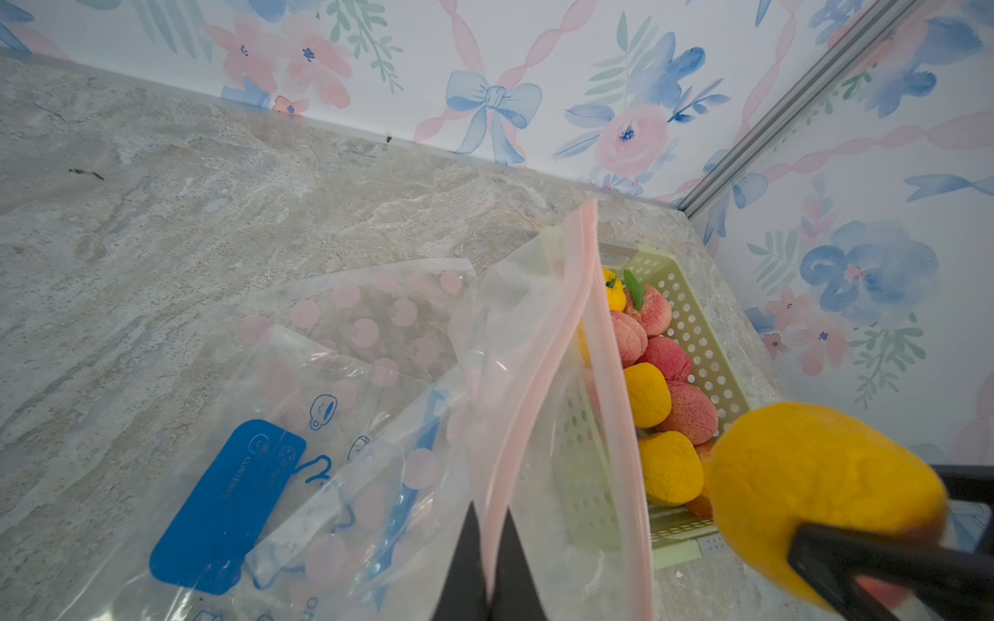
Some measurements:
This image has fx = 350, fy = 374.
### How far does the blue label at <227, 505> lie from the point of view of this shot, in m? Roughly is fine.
Roughly 0.22 metres.

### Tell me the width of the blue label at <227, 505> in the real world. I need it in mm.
Roughly 48 millimetres.

